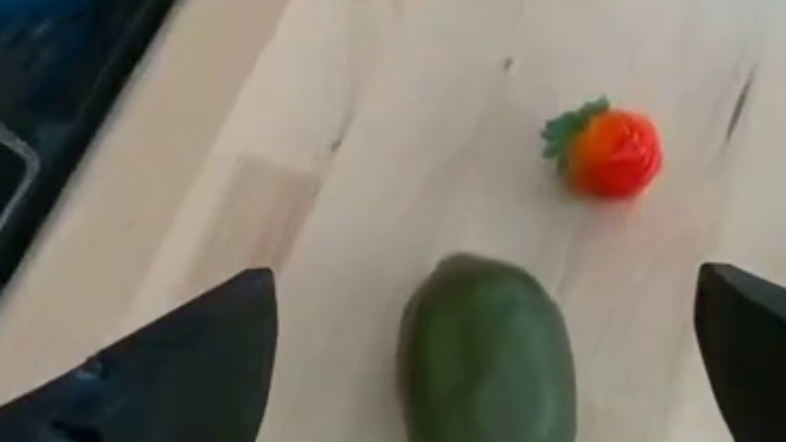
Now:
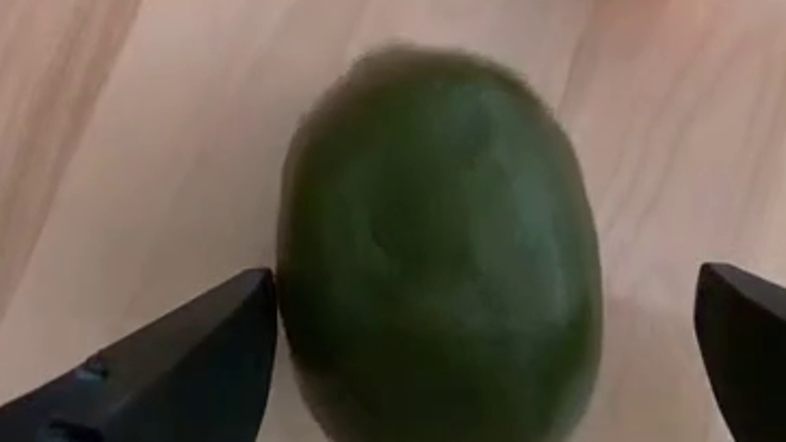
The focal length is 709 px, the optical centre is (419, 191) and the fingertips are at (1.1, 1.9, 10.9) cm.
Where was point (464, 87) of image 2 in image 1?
[501, 281]
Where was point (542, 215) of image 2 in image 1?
[543, 356]
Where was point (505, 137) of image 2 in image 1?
[523, 310]
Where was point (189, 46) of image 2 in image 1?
[335, 243]
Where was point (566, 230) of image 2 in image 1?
[555, 366]
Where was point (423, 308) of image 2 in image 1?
[479, 402]
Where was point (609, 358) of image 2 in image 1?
[583, 439]
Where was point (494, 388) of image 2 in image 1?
out of view
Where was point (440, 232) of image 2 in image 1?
[488, 359]
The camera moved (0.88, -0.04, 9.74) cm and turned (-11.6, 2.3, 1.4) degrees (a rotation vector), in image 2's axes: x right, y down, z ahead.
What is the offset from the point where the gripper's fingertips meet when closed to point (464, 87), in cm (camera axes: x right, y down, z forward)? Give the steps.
In image 1: (501, 281)
Lens distortion: small
Corrected for the turn = (501, 281) rotated by (11.6, -2.3, -1.4) degrees = (472, 135)
Shift in y = 135 - 87 = 48 px
Pixels from centre = 135 - 191 = -56 px
Depth = (focal length * move down - pixels from centre * move ahead) / shift = (709 * (-0.04) - (-56) * 9.74) / 48 = (-28.36 - (-545.44)) / 48 = 517.08 / 48 = 10.8 cm
Right of the camera = (x - centre x) * depth / focal length = (464 - 419) * 10.8 / 709 = 0.7 cm
Down from the camera = (y - centre y) * depth / focal length = (87 - 191) * 10.8 / 709 = -1.6 cm
Offset = (right, down, depth) - fingertips = (0.7, -1.6, 10.8) - (1.1, 1.9, 10.9) = (-0.4, -3.5, -0.1) cm
Would closing now pinch that exact spot? no
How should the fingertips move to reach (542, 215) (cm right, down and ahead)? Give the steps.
In image 1: (543, 356)
Lens distortion: small
Corrected for the turn = (543, 356) rotated by (11.6, -2.3, -1.4) degrees = (513, 206)
Shift in x = 513 - 542 = -29 px
Pixels from centre = 513 - 419 = 94 px
Depth = (focal length * move right - pixels from centre * move ahead) / shift = (709 * 0.88 - 94 * 9.74) / (-29) = (623.92 - 915.56) / (-29) = -291.64 / (-29) = 10.1 cm
Right of the camera = (x - centre x) * depth / focal length = (542 - 419) * 10.1 / 709 = 1.8 cm
Down from the camera = (y - centre y) * depth / focal length = (215 - 191) * 10.1 / 709 = 0.3 cm
Offset = (right, down, depth) - fingertips = (1.8, 0.3, 10.1) - (1.1, 1.9, 10.9) = (0.7, -1.6, -0.8) cm
Would closing now pinch that exact spot? maybe
